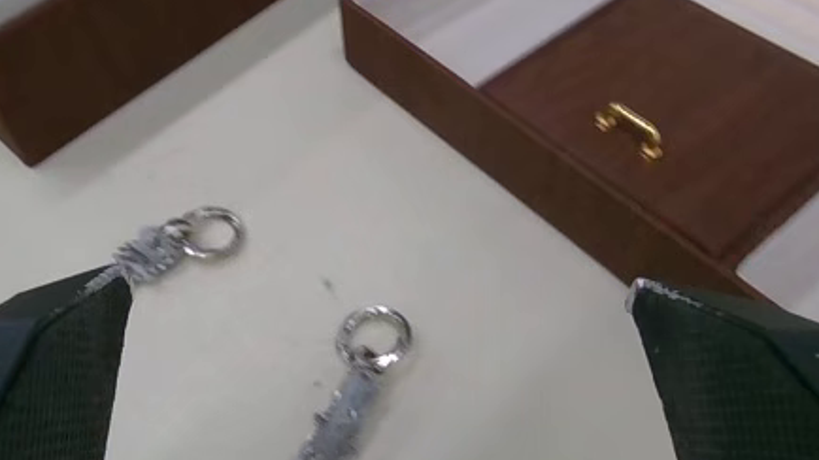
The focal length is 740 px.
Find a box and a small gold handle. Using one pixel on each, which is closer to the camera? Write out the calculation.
Box: at (661, 46), depth ≈ 22.3 cm
Small gold handle: at (616, 115), depth ≈ 20.2 cm
Compare the depths: 20.2 < 22.3
Closer: small gold handle
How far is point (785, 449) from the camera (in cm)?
7.1
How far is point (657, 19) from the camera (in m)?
0.229
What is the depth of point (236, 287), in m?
0.218
